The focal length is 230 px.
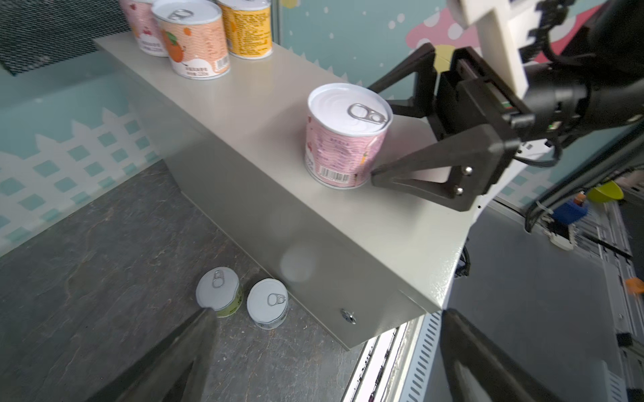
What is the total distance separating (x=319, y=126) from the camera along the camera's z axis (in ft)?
0.605

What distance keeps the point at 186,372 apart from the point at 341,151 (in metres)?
0.157

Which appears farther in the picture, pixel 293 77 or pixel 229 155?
pixel 293 77

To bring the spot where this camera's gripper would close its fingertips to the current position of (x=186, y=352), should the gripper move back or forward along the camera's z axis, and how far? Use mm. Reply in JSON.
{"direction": "back", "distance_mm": 17}

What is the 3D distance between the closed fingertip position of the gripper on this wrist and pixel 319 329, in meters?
0.423

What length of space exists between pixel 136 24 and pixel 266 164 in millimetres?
260

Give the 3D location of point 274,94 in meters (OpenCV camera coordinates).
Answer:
(-0.069, -0.125, 0.303)

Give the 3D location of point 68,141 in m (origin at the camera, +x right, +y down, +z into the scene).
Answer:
(-0.570, -0.108, 0.497)

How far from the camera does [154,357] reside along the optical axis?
0.219 feet

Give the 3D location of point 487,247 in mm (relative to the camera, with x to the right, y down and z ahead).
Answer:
(452, 141, 630)

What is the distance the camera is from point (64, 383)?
1.211 ft

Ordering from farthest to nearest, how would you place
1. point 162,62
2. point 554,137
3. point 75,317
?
point 75,317 > point 162,62 > point 554,137

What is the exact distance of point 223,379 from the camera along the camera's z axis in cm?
39.8

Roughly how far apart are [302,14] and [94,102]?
618 millimetres

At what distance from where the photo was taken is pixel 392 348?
0.458 meters

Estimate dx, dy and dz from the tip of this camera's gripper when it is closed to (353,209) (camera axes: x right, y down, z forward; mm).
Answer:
(26, -37, 118)

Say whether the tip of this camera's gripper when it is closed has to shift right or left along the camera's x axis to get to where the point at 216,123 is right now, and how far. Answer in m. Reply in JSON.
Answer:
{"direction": "left", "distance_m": 0.123}

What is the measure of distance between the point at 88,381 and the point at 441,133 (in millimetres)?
634

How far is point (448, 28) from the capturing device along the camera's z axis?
0.559m

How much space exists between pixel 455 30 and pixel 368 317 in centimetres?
64.5

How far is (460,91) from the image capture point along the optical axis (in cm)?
17.3

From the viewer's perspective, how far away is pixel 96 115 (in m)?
0.518

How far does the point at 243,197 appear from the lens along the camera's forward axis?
12.11 inches

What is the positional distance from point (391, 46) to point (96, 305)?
90.0 cm

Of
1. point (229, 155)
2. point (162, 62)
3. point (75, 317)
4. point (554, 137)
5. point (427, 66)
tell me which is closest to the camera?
point (554, 137)

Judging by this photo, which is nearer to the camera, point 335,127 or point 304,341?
point 335,127

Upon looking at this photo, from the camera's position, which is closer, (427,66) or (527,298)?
(427,66)
